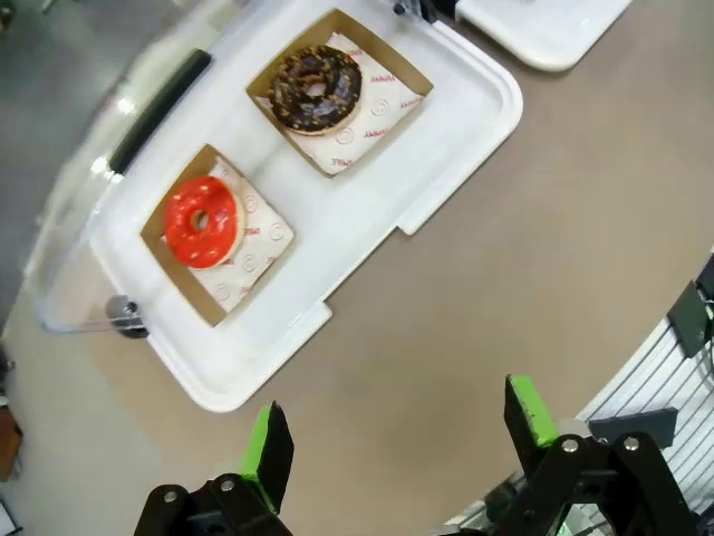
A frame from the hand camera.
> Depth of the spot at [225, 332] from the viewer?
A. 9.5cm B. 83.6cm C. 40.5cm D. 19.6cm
C.
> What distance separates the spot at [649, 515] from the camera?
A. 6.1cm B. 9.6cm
A.
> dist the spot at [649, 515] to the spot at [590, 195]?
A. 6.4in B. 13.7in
B.
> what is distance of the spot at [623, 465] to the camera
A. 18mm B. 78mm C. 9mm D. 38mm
B.
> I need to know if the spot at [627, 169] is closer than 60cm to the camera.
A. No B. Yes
B.
